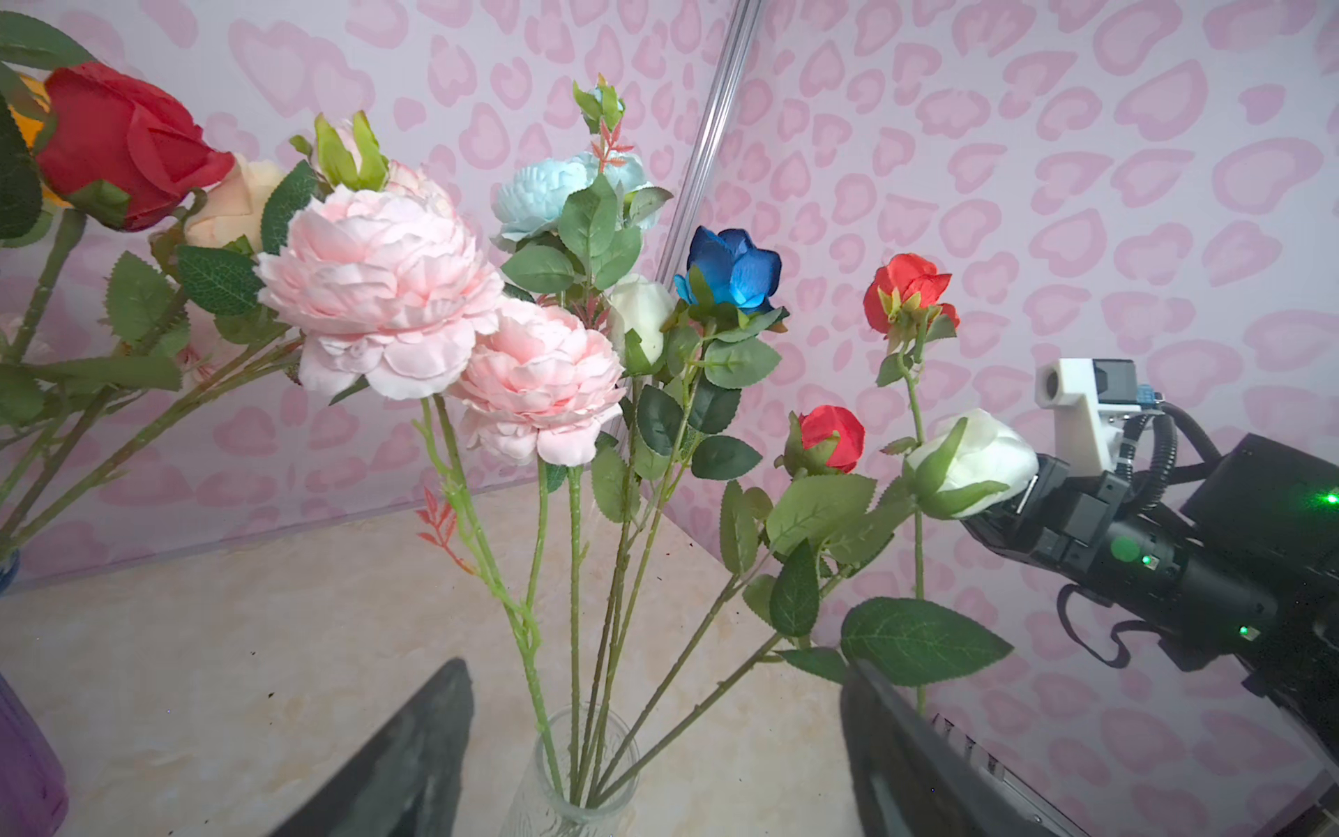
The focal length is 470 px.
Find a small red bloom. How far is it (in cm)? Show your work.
Position in the image: (830, 420)
Endpoints: (807, 415), (861, 455)
Apparent size = √((861 - 807)² + (455 - 415)²) = 67 px
Physical size ≈ 4.9 cm
Distance = focal length · physical size / apparent size = 470 · 4.9 / 67 = 34.4 cm
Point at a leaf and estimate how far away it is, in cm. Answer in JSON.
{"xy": [923, 643], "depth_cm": 21.6}
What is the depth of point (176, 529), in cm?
54.7
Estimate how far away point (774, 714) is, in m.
0.608
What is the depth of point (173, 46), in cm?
40.5
